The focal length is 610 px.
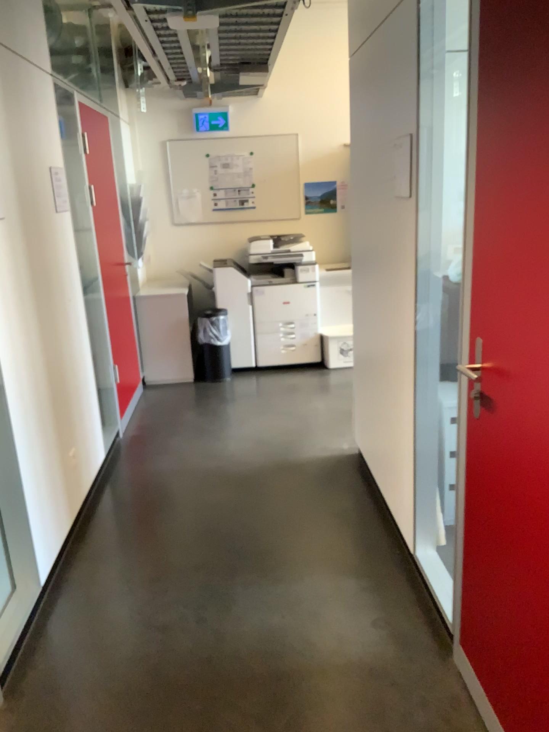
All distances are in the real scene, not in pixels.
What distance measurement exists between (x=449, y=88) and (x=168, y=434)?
2.82m

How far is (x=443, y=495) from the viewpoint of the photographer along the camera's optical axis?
2.12m

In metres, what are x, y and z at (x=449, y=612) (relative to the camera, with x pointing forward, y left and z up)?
(2.05, -0.59, -0.85)

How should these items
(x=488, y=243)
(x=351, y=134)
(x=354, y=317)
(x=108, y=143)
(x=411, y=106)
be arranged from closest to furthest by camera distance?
(x=488, y=243) < (x=411, y=106) < (x=351, y=134) < (x=354, y=317) < (x=108, y=143)

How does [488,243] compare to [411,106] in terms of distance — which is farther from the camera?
[411,106]

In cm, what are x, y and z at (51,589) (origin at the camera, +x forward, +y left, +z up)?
(253, 91, -95)

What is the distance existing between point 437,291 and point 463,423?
60 cm

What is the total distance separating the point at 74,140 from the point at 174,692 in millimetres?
2708

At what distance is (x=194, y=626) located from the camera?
2273 mm

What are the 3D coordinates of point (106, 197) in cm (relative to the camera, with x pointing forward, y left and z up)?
(418, 114, 109)

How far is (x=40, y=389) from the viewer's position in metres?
2.52

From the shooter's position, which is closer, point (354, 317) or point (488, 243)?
point (488, 243)

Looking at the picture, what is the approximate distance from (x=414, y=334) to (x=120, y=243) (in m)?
2.79

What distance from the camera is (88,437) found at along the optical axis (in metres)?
3.16

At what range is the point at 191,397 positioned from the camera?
4.77 m

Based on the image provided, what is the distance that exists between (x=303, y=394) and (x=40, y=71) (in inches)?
110

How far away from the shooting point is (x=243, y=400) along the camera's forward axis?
4.64 metres

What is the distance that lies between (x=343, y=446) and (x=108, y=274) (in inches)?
75.5

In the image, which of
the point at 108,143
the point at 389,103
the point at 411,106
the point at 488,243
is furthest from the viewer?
the point at 108,143

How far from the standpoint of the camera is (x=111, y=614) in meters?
2.36

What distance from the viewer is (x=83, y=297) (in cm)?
329

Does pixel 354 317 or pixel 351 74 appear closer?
pixel 351 74

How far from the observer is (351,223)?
282cm
